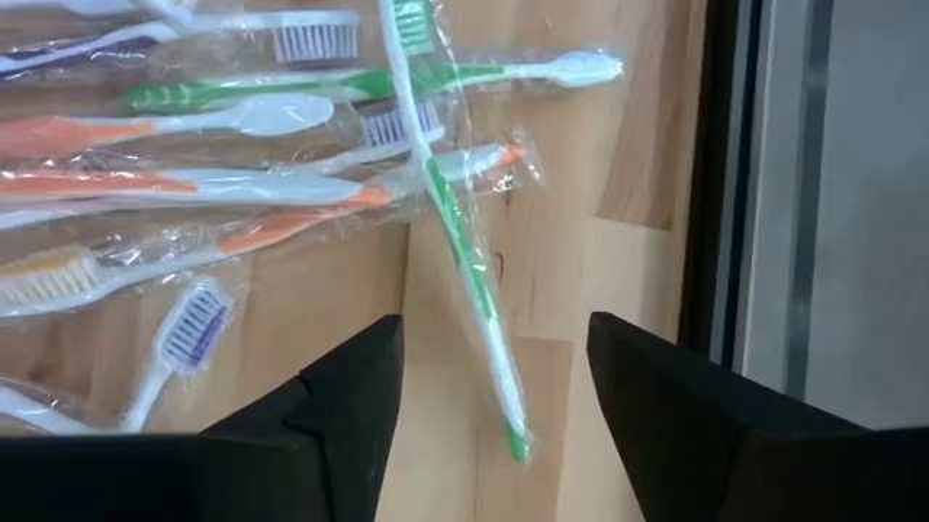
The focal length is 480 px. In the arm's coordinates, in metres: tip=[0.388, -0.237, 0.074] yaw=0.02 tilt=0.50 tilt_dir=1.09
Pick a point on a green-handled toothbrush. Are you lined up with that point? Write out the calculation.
Green-handled toothbrush: at (578, 70)
Where the gripper would land: (437, 321)
Error right in the image ≈ 0.054 m
Error up in the image ≈ 0.101 m
Image right, in the arm's axes = (cos(yaw), sin(yaw)) = (cos(0.02), sin(0.02)) = (1.000, 0.020)
Image up, in the arm's axes = (-sin(yaw), cos(yaw)) = (-0.020, 1.000)
Move = error right × image right + error up × image up = 0.054 × (1.000, 0.020) + 0.101 × (-0.020, 1.000) = (0.052, 0.102) m
Target = tip + move = (0.388, -0.237) + (0.052, 0.102) = (0.440, -0.135) m
Distance to move = √(0.052² + 0.102²) = 0.114 m
Lined up (within 0.02 m)? 0.114 ≥ 0.02, so no
